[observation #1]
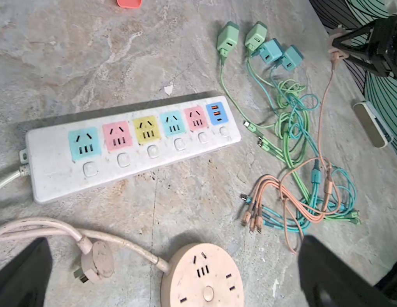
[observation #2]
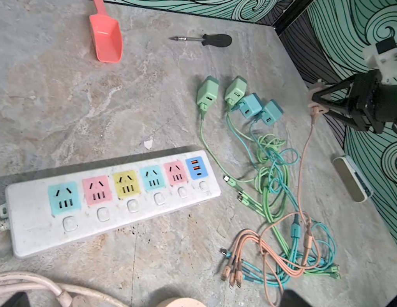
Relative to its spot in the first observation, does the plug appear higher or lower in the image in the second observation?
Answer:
Lower.
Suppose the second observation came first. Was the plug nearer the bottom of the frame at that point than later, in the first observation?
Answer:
Yes.
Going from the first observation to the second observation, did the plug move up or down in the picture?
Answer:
Down.
